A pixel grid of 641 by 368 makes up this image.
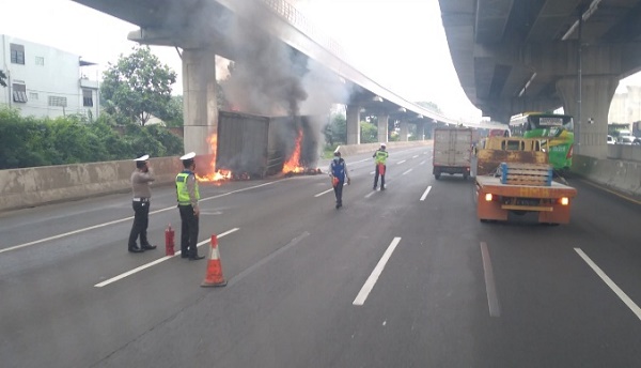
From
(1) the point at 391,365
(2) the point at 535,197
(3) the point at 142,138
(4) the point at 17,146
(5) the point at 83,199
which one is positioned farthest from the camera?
(3) the point at 142,138

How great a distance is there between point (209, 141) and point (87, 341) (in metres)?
20.6

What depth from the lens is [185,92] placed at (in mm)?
24266

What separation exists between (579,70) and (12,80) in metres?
35.6

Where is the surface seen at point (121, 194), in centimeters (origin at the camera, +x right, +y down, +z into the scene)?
(-635, 32, 1734)

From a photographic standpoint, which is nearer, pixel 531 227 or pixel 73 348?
pixel 73 348

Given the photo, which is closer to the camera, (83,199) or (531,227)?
(531,227)

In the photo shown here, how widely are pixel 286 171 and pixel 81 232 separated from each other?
1459 centimetres

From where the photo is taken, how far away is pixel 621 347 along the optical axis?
15.4ft

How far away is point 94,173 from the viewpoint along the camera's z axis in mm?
16656

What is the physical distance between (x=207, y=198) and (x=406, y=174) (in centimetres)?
1190

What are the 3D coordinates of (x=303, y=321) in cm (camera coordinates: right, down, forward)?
(-16, 134, 532)

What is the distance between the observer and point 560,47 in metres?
28.0

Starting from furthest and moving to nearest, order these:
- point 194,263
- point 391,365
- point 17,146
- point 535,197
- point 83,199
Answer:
point 17,146, point 83,199, point 535,197, point 194,263, point 391,365

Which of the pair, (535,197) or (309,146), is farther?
(309,146)

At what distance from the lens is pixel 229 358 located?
442 cm

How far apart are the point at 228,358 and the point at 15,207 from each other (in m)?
11.6

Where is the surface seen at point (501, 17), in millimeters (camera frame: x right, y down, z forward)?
(6767, -6208, 20344)

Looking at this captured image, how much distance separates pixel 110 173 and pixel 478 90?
38.9 m

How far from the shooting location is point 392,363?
434 cm

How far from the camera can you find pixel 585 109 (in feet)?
98.0

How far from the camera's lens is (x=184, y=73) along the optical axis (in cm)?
2430

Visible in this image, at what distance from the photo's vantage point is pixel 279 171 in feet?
78.3
